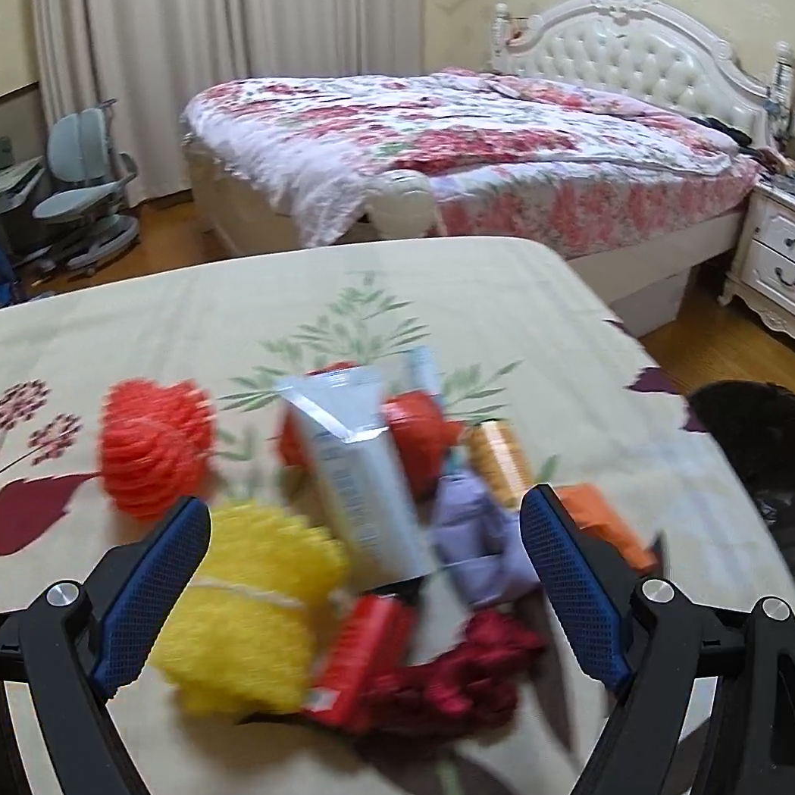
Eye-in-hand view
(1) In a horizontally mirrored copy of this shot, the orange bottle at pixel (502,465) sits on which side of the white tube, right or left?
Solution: left
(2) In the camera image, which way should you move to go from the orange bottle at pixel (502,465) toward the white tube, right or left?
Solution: left
